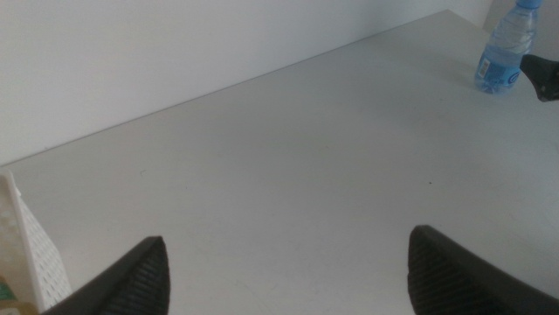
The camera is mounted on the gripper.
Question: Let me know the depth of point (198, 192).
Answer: approximately 55.5 cm

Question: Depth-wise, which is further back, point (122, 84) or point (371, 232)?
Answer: point (122, 84)

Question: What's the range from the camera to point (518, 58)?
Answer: approximately 61.4 cm

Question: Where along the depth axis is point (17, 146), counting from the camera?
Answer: approximately 60.3 cm

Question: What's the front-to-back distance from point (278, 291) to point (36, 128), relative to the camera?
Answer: approximately 14.3 cm

